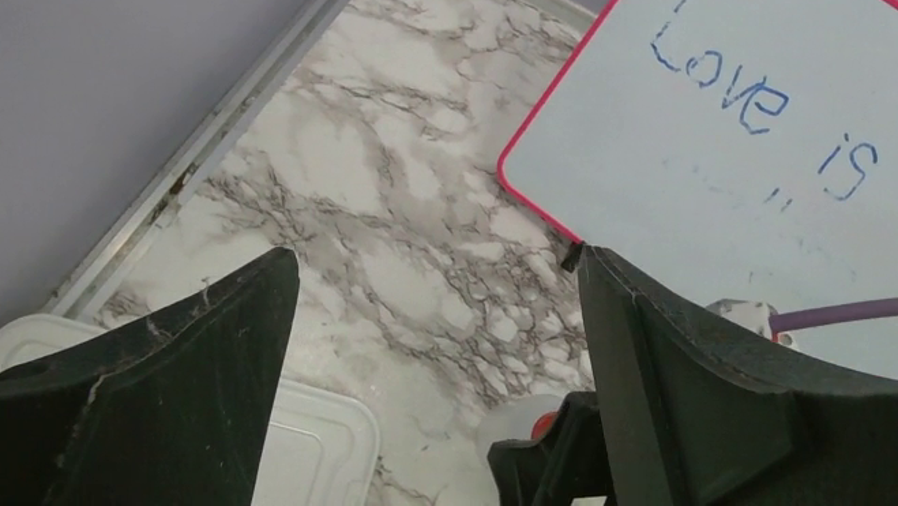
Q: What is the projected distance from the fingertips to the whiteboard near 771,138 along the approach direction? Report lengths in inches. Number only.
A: 9.8
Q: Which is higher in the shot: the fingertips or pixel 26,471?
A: the fingertips
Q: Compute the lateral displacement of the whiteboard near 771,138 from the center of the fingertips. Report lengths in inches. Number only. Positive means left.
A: -9.9
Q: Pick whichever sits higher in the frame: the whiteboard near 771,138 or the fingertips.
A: the whiteboard near 771,138
